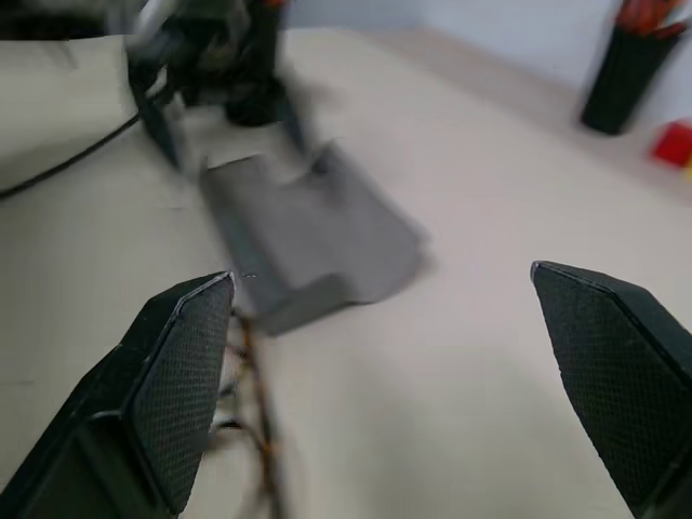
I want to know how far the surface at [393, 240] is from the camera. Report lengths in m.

0.308

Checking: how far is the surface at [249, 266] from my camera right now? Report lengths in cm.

27.2

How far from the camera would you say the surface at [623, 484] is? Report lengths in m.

0.069

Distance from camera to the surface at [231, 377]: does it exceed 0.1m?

yep

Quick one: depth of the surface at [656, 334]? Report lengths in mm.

64

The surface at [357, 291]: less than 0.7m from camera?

yep

